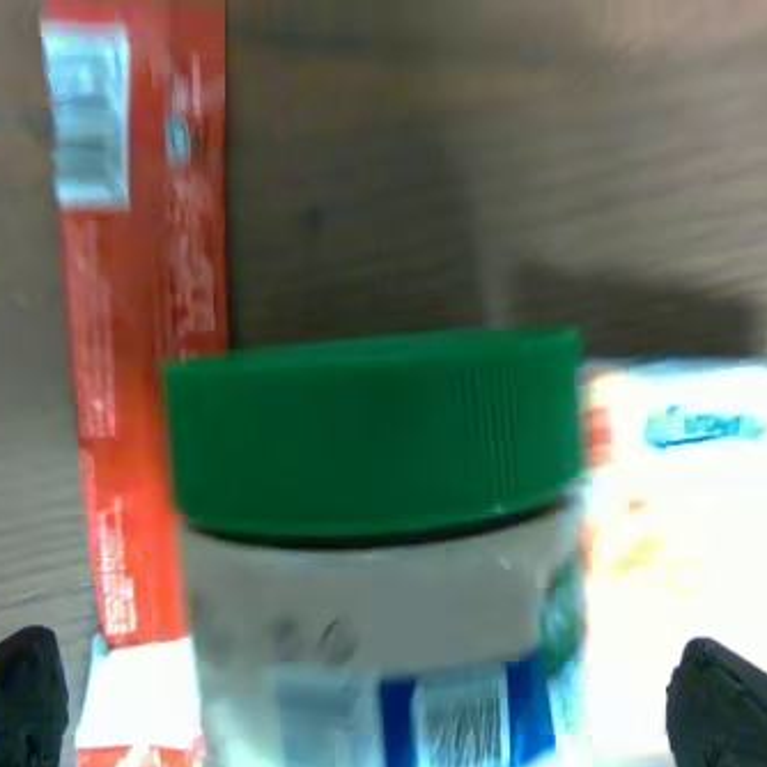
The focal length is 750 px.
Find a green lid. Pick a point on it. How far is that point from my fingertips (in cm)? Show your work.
Where the fingertips would meet: at (369, 678), depth ≈ 9.5 cm
Green lid: at (400, 435), depth ≈ 9.2 cm
Ahead = object depth - fingertip depth = 9.2 - 9.5 = -0.3 cm
Right of the fingertips ≈ 0.4 cm
Down from the fingertips ≈ -3.1 cm
Straight-line distance = √(ahead² + right² + down²) = √((-0.3)² + 0.4² + (-3.1)²) = 3.1 cm
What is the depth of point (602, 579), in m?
0.133
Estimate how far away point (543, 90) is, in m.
0.151
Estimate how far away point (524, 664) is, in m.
0.096
